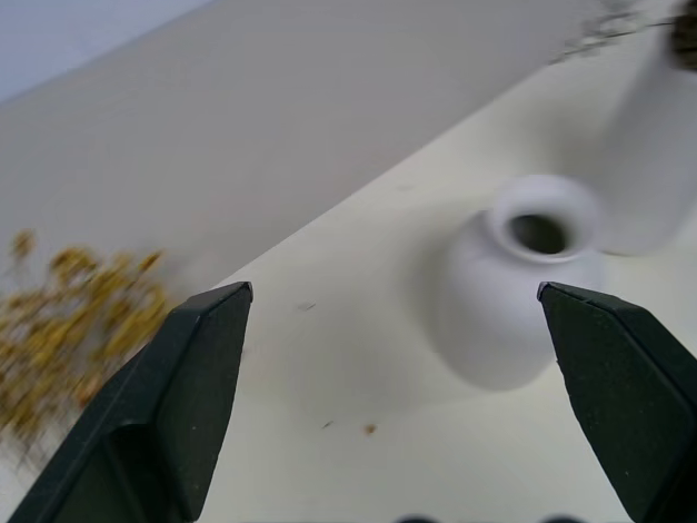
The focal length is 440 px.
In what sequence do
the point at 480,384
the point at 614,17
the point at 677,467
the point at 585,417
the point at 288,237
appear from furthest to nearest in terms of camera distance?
the point at 614,17 > the point at 288,237 > the point at 480,384 > the point at 585,417 > the point at 677,467

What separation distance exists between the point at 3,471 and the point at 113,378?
0.988 feet

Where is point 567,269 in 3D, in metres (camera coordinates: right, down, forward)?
(0.096, 0.004, 0.189)

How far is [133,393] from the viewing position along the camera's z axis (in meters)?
0.061

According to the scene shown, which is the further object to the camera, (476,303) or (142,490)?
(476,303)

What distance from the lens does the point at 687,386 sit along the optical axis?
6.1cm

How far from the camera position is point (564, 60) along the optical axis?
1.461 ft

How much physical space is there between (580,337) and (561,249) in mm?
121

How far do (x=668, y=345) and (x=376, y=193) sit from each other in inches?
13.08

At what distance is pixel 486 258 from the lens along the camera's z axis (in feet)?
0.667

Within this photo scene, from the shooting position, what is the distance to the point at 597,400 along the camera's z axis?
0.081 m

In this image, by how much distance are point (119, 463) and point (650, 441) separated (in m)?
0.078

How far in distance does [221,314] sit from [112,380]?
0.023m

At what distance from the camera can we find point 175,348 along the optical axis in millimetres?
68

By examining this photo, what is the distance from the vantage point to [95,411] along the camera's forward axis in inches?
2.38

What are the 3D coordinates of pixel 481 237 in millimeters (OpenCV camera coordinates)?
(63, -11, 205)

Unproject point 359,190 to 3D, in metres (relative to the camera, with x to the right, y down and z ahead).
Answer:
(0.010, -0.064, 0.396)

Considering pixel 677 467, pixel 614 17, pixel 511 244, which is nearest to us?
pixel 677 467

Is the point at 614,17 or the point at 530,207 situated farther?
the point at 614,17

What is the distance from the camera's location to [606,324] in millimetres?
77

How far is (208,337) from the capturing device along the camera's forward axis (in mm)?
76

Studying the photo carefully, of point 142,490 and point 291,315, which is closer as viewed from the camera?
point 142,490

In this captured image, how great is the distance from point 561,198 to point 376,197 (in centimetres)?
20.8
